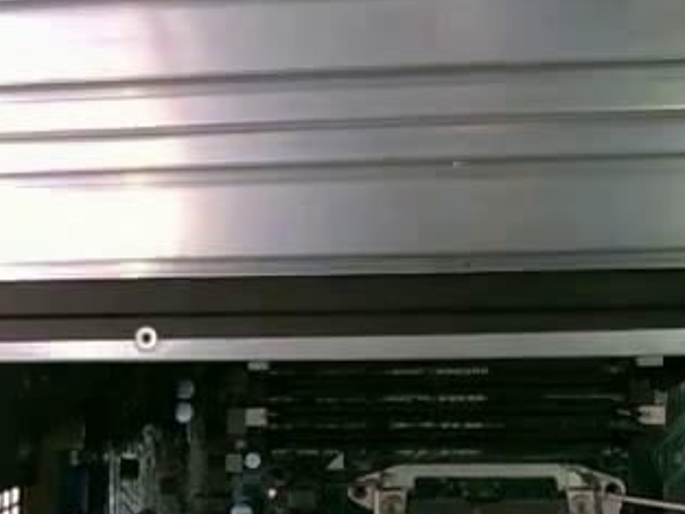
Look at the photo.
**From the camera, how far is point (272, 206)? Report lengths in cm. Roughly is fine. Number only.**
36

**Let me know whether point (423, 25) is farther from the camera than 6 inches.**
yes

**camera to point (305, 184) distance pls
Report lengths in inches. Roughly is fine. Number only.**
14

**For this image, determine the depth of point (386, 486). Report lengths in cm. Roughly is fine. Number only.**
33

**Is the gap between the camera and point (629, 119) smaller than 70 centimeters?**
yes

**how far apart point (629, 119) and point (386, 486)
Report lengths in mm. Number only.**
177

